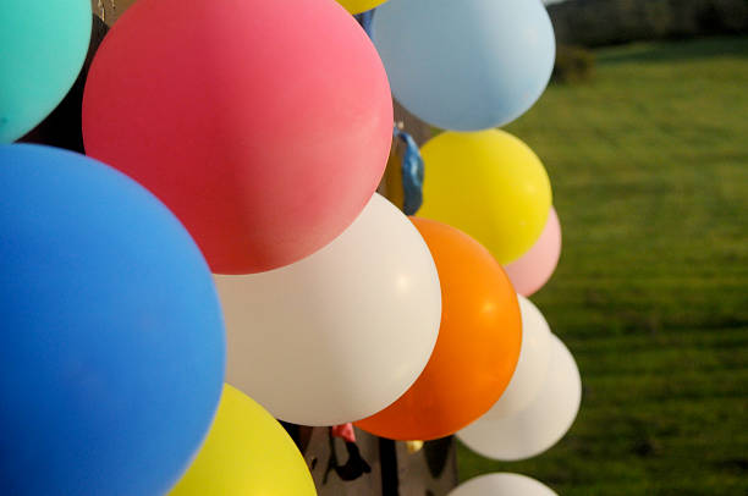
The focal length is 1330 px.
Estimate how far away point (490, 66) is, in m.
1.732
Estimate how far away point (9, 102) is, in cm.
117.8
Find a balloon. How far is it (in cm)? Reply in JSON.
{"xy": [336, 324], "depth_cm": 139.2}
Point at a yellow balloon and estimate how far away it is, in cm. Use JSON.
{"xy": [487, 189], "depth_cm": 191.8}
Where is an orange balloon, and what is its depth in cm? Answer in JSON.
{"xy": [458, 342], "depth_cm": 157.6}
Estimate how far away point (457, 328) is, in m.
1.580
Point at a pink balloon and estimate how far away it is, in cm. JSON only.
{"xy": [538, 259], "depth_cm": 220.3}
